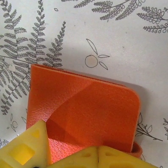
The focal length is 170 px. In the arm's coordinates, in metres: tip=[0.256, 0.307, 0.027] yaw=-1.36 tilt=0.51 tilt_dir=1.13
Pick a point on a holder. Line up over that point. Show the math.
Holder: pixel (82, 110)
Spot straight below the gripper: (107, 142)
Error right in the image ≈ -0.011 m
Error up in the image ≈ 0.023 m
Image right, in the arm's axes = (cos(yaw), sin(yaw)) = (cos(-1.36), sin(-1.36)) = (0.209, -0.978)
Image up, in the arm's axes = (-sin(yaw), cos(yaw)) = (0.978, 0.209)
Move = error right × image right + error up × image up = -0.011 × (0.209, -0.978) + 0.023 × (0.978, 0.209) = (0.020, 0.016) m
Target = tip + move = (0.256, 0.307) + (0.020, 0.016) = (0.276, 0.323) m
Length of the move = √(0.020² + 0.016²) = 0.026 m
Lined up to begin with (within 0.02 m)? 0.026 ≥ 0.02, so no
